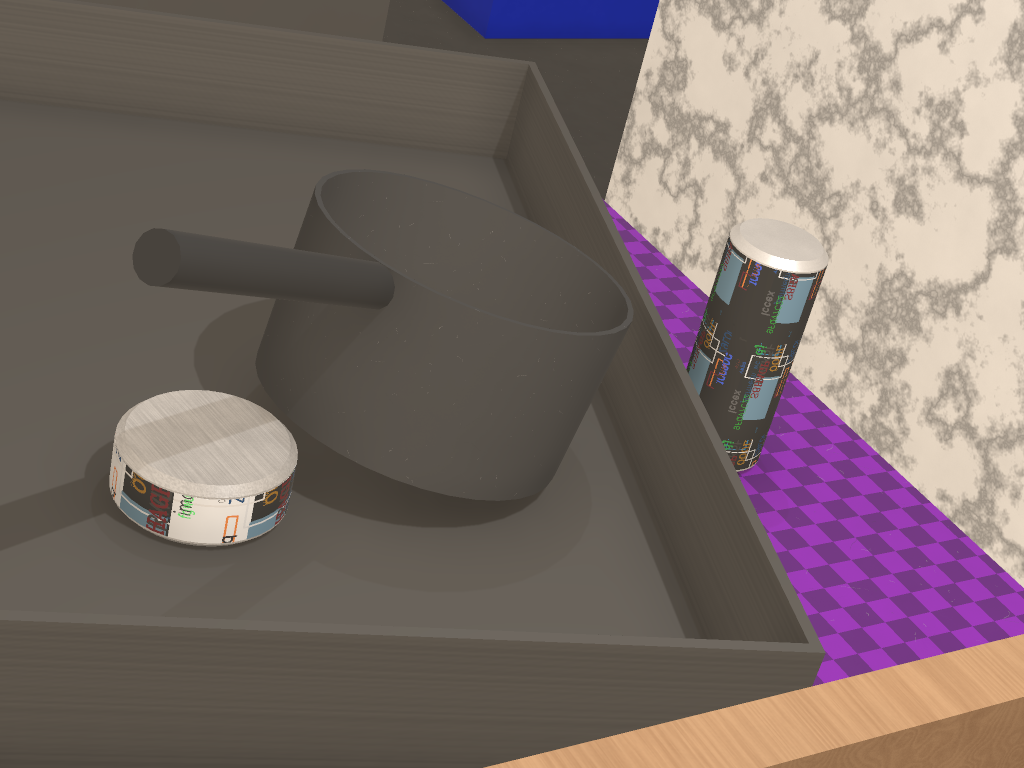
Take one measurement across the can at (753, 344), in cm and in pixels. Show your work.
Physical span ≈ 5.2 cm
Opposite edges: (700, 325), (793, 358)
Apparent span = √((793 - 700)² + (358 - 325)²) = 99 px
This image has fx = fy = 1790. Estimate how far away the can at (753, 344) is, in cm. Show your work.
Distance from the camera = focal length × physical span / apparent span = 1790 × 5.2 / 99 = 94.0 cm
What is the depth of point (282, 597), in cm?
80.3
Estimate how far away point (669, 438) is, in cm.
91.0
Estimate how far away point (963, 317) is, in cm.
122.5
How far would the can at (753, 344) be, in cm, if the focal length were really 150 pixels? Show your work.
Distance from the camera = focal length × physical span / apparent span = 150 × 5.2 / 99 = 7.9 cm
